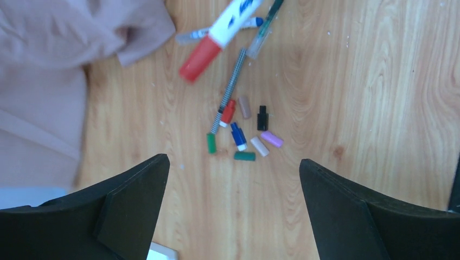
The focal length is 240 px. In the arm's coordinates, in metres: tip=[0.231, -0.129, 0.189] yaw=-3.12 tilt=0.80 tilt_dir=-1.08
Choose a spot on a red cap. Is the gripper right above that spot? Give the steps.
Red cap: at (206, 51)
Where the gripper would land: (293, 125)
Gap right in the picture ≈ -0.018 m
Gap up in the picture ≈ 0.068 m
Picture right, in the arm's axes = (cos(yaw), sin(yaw)) = (cos(-3.12), sin(-3.12)) = (-1.000, -0.022)
Picture up, in the arm's axes = (-sin(yaw), cos(yaw)) = (0.022, -1.000)
Move = gap right × picture right + gap up × picture up = -0.018 × (-1.000, -0.022) + 0.068 × (0.022, -1.000) = (0.019, -0.068) m
Target = tip + move = (0.231, -0.129) + (0.019, -0.068) = (0.250, -0.197) m
Length of the move = √(0.019² + (-0.068)²) = 0.071 m
Lined up (within 0.02 m)? 0.071 ≥ 0.02, so no
